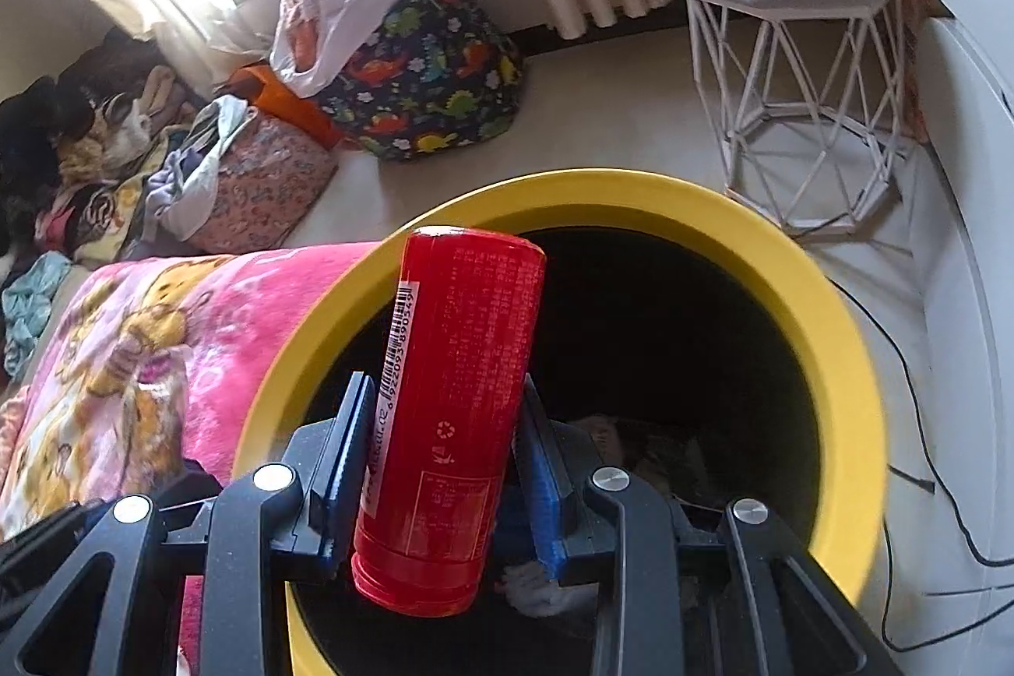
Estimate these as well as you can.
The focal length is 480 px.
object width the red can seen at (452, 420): 3.1 centimetres.
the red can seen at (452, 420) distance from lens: 9.6 centimetres.
